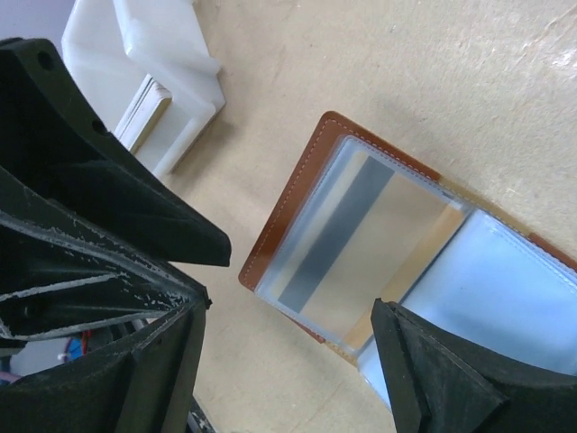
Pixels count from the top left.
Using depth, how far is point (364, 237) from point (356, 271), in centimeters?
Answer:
1.7 centimeters
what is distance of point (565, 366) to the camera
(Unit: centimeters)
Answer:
13.0 centimeters
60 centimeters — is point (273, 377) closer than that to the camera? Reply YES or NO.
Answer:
YES
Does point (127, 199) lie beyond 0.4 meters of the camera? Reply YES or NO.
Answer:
NO
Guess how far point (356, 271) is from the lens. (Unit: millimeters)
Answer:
176 millimeters
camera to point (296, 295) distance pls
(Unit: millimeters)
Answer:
192 millimeters
